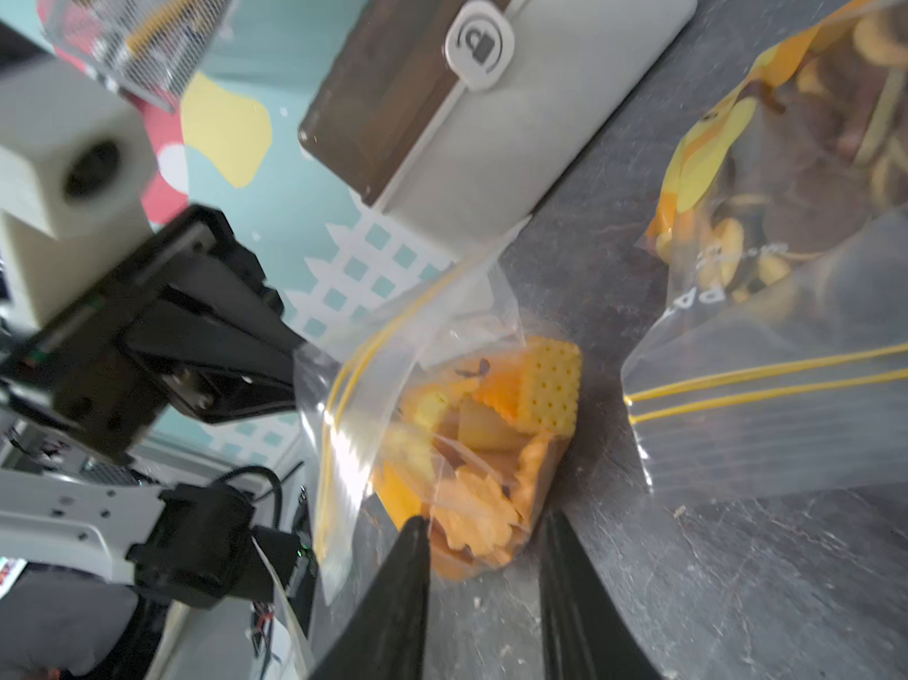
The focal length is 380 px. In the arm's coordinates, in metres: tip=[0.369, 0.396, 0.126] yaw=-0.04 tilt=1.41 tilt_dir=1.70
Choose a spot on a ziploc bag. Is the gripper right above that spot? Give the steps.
Ziploc bag: pixel (816, 248)
Where the gripper would land: (688, 639)
Offset right in the image ≈ 0.101 m
Offset up in the image ≈ 0.064 m
Image right, in the arm's axes = (cos(yaw), sin(yaw)) = (cos(-0.04), sin(-0.04)) = (0.999, -0.040)
Image up, in the arm's axes = (-sin(yaw), cos(yaw)) = (0.040, 0.999)
Move = offset right × image right + offset up × image up = 0.101 × (0.999, -0.040) + 0.064 × (0.040, 0.999) = (0.103, 0.060) m
New position = tip + move = (0.369, 0.396) + (0.103, 0.060) = (0.472, 0.456) m
Length of the move = √(0.103² + 0.060²) = 0.119 m
Lined up (within 0.02 m)? 0.119 ≥ 0.02, so no
